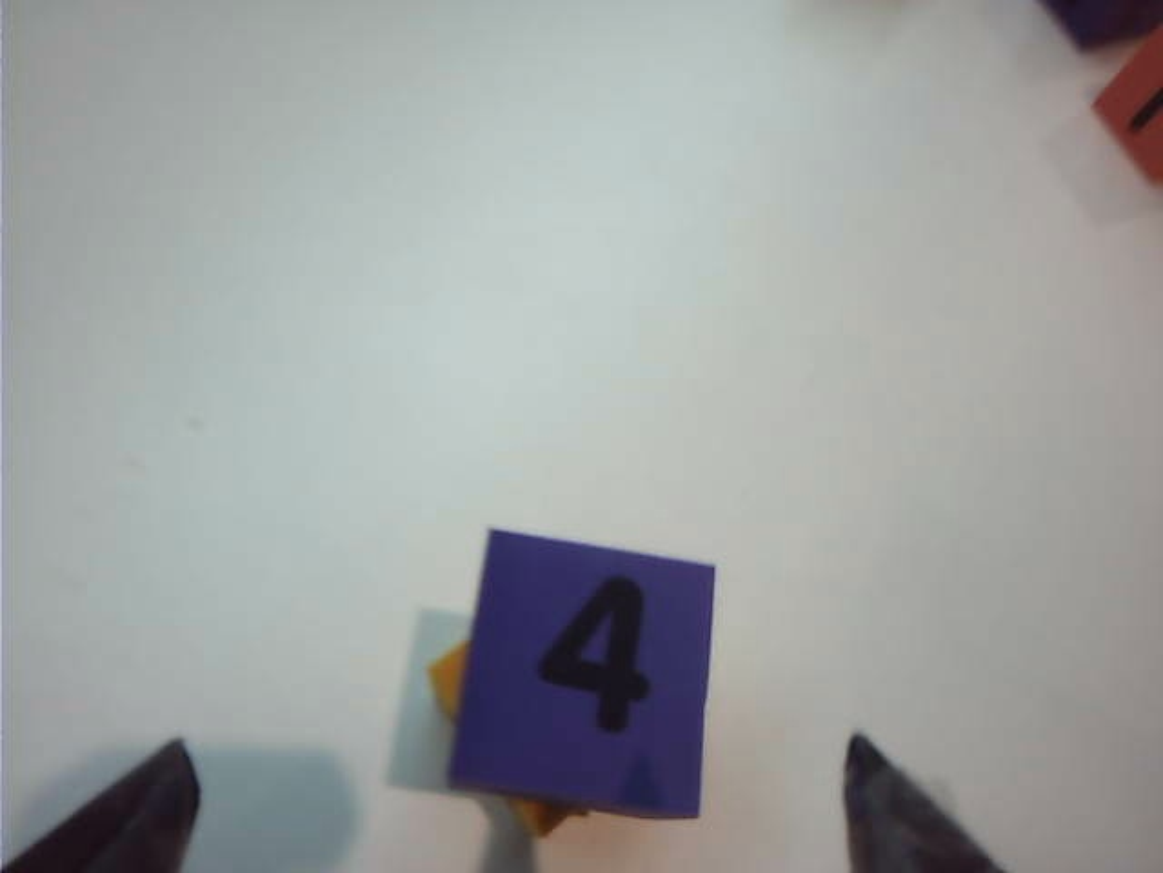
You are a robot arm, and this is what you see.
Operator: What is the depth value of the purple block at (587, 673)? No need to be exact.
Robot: Somewhere near 17 cm.
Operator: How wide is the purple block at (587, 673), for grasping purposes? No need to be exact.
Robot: Probably around 5 cm.
